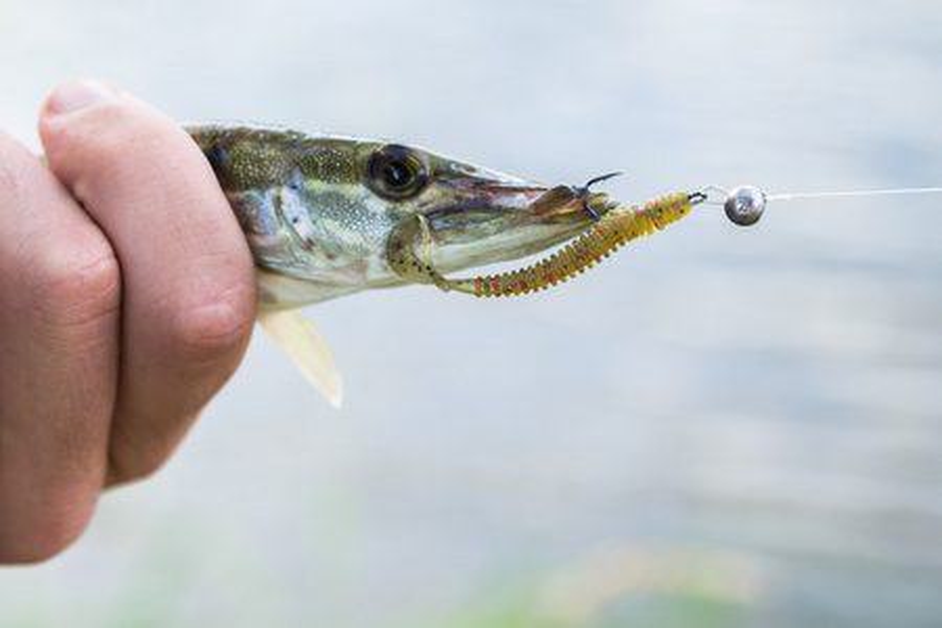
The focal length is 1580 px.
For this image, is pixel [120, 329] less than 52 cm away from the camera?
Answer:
yes
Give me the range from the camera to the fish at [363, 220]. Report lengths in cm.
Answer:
The estimated depth of the fish at [363, 220] from the camera is 28.3 cm.
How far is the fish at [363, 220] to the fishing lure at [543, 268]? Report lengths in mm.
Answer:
The vector from the fish at [363, 220] to the fishing lure at [543, 268] has a length of 41 mm.
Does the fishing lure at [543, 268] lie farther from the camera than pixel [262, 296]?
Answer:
no
